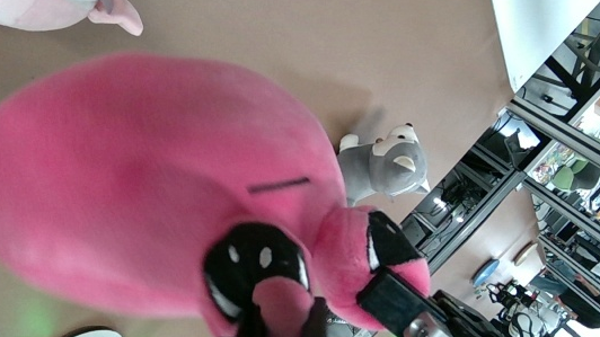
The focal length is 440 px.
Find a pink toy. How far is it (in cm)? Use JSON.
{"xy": [150, 185], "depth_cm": 18.2}
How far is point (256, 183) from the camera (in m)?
0.190
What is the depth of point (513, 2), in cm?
90.5
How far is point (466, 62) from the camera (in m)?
0.940
